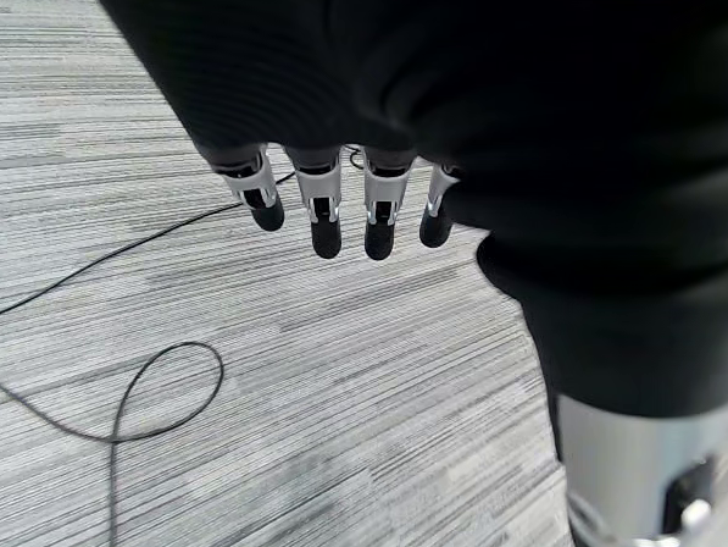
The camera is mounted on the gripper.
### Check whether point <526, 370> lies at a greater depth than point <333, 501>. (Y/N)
Y

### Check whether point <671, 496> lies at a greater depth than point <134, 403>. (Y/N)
N

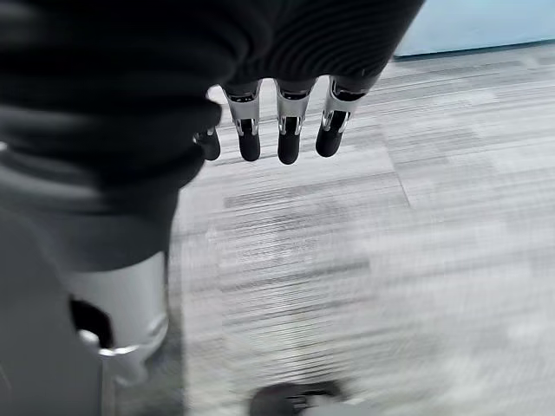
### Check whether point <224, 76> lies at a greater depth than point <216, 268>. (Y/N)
N

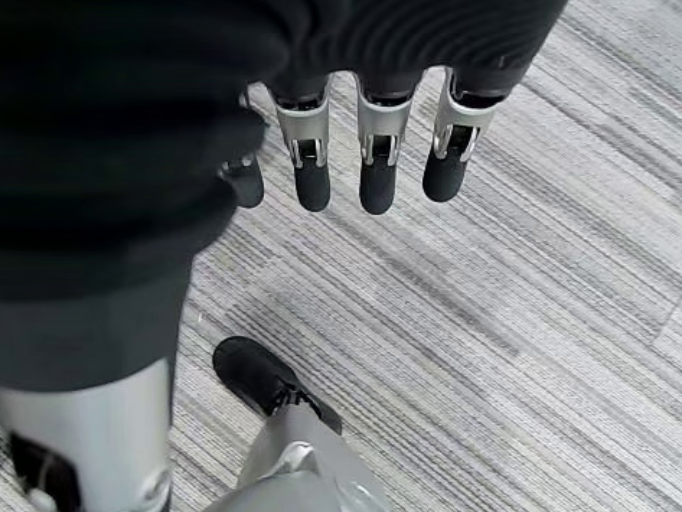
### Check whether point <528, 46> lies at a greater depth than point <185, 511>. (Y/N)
N

